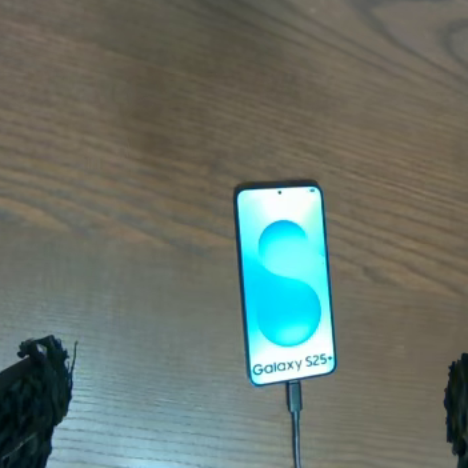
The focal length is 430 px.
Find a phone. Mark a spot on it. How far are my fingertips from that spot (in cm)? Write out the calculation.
Where the fingertips would meet: at (253, 382), depth: about 9.5 cm
Phone: at (279, 207), depth: about 35.5 cm
Ahead = object depth - fingertip depth = 35.5 - 9.5 = 26.0 cm
Right of the fingertips: about 1.8 cm
Down from the fingertips: about -5.1 cm
Distance = sqrt(ahead^2 + right^2 + down^2) = sqrt(26.0^2 + 1.8^2 + (-5.1)^2) = 26.6 cm
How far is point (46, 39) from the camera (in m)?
0.320
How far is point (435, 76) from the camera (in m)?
0.415
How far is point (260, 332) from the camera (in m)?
0.345
